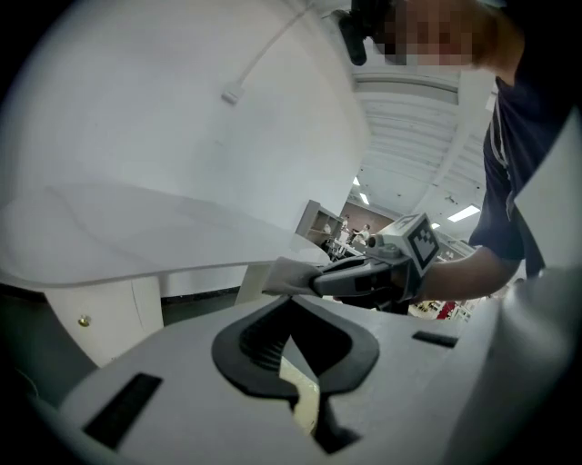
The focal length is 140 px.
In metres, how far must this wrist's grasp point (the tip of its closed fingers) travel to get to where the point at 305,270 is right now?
0.077

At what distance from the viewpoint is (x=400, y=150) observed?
5.750ft

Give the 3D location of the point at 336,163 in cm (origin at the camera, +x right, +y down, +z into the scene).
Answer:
(50.4, -73.8, 139.7)

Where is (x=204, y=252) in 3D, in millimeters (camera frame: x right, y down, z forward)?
(-193, 50, 273)

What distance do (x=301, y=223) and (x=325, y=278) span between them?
116.6cm

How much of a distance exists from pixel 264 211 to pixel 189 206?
1.758 feet

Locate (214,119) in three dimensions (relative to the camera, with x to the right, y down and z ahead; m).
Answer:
(-0.368, -0.531, 0.498)

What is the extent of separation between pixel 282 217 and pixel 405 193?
146.30 inches

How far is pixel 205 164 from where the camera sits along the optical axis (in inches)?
22.90

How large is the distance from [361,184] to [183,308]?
4847mm

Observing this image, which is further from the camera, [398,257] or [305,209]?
[305,209]

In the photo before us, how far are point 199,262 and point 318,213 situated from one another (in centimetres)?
134.3

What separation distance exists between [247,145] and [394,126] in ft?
6.758

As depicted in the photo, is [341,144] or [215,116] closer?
[215,116]

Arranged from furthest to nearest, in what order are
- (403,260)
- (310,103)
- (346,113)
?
(346,113) > (310,103) > (403,260)

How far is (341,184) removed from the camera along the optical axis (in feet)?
5.492

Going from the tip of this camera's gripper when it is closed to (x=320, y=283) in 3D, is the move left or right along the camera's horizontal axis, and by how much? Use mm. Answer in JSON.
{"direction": "right", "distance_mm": 32}

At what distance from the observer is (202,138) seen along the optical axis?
50.8 cm

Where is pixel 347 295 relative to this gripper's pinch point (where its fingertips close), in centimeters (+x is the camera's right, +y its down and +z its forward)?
(6.8, 3.4, 5.7)

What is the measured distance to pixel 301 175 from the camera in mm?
1097

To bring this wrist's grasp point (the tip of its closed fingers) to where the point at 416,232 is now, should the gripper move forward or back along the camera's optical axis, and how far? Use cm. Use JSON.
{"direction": "forward", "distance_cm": 3.1}

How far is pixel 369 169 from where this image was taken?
290.3 cm

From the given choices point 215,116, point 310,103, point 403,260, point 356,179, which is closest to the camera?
point 403,260

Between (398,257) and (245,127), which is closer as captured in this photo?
(398,257)

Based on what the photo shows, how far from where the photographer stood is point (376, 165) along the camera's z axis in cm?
257.6

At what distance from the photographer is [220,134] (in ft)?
1.832

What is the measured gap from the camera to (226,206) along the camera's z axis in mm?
764
